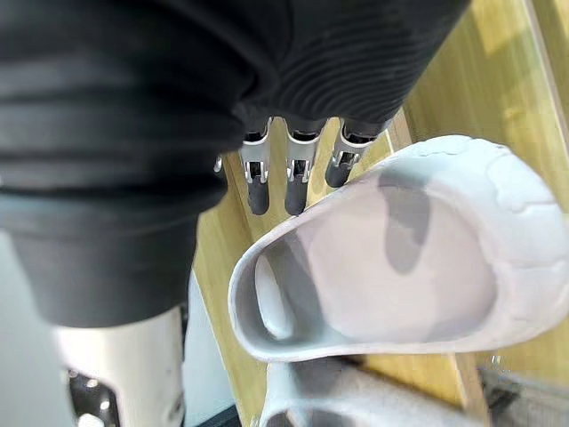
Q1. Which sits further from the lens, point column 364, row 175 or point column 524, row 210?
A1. point column 364, row 175

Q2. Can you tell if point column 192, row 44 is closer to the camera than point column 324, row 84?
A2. Yes

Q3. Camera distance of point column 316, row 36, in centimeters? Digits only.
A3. 5.1

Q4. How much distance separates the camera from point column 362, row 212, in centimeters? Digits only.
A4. 15.0

